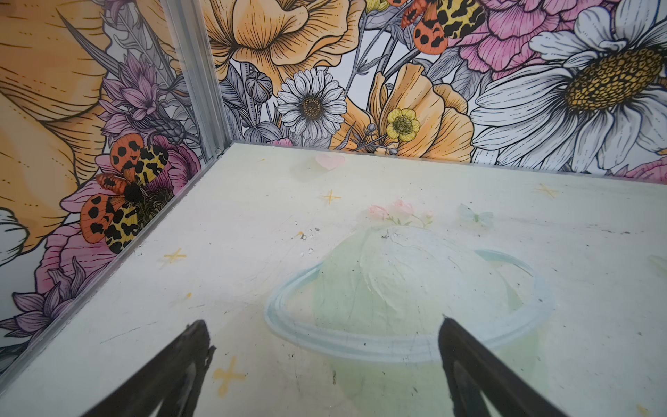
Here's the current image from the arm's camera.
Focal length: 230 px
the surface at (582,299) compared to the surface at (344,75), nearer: The surface at (582,299).
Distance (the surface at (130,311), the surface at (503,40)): 539 mm.
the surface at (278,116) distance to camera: 452 mm.
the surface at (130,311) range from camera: 208 mm.
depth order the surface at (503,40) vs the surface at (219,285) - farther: The surface at (503,40).
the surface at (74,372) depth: 174 mm.
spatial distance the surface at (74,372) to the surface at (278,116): 400 mm.
